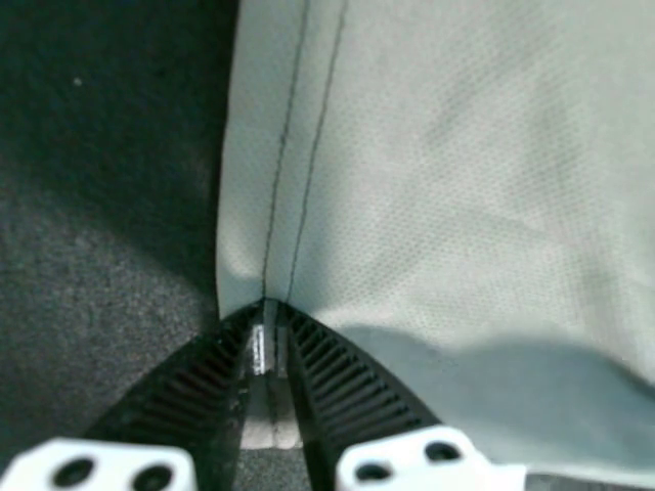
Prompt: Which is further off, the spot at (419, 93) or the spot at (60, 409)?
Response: The spot at (60, 409)

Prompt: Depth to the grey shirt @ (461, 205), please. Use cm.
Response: 13.0 cm

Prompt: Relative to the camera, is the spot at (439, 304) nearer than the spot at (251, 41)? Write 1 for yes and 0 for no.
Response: 0

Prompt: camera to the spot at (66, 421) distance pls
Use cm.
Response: 15.7 cm

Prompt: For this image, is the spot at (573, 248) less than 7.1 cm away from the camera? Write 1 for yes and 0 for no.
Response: 0

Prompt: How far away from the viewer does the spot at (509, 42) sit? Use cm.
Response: 11.6 cm

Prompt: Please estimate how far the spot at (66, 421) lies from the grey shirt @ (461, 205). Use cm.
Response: 14.7 cm

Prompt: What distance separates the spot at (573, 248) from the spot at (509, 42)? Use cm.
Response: 6.3 cm

